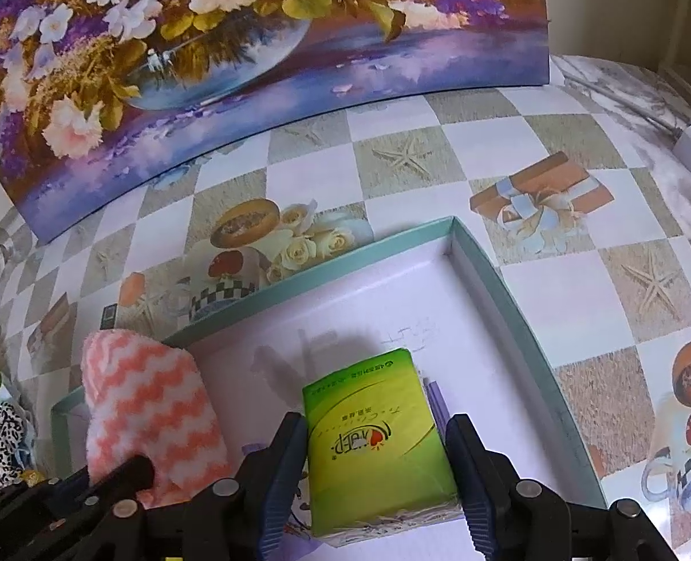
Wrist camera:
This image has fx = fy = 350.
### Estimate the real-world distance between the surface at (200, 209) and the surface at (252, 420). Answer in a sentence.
The vector from the surface at (200, 209) to the surface at (252, 420) has a length of 169 millimeters.

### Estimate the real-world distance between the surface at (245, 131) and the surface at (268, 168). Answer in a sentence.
The vector from the surface at (245, 131) to the surface at (268, 168) has a length of 60 millimeters.

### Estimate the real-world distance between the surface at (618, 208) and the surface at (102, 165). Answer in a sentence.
The vector from the surface at (618, 208) to the surface at (102, 165) has a length of 443 millimeters.

